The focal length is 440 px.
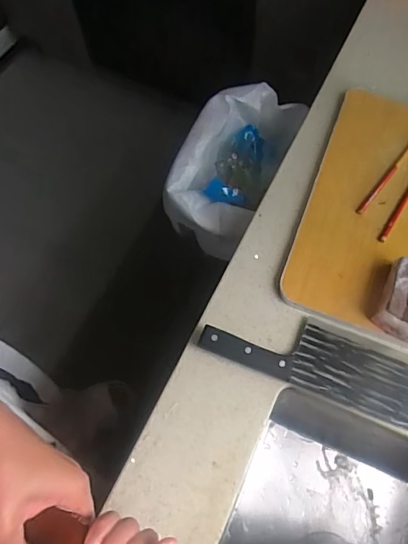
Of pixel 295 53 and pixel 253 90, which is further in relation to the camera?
pixel 295 53

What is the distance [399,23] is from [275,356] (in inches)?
30.72

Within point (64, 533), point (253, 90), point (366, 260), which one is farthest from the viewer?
point (253, 90)

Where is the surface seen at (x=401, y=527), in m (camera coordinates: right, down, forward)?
(0.305, 0.392, 0.642)

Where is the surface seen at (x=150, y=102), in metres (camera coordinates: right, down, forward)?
(-0.175, -0.611, 1.633)

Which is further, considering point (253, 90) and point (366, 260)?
point (253, 90)

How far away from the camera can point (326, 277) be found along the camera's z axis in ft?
1.82

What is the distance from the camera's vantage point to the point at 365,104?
665 mm

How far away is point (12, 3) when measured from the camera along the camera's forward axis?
5.025ft

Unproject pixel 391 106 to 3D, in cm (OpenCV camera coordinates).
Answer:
(30.5, -26.7, 66.4)

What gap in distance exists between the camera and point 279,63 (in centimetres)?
132.0

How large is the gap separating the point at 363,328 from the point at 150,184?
1.32 metres

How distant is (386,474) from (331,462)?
0.294 ft

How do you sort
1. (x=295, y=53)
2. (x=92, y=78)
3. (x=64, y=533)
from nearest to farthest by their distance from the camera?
1. (x=64, y=533)
2. (x=295, y=53)
3. (x=92, y=78)

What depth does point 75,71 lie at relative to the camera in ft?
5.49

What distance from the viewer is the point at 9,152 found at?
1732 millimetres

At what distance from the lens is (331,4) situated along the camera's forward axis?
1.04m

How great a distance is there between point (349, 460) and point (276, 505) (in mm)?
131

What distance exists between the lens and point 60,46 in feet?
5.31

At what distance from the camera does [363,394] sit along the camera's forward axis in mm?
502

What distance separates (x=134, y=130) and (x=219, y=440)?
1.42m

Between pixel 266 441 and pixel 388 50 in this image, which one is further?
pixel 388 50

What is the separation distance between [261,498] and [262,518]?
0.03m
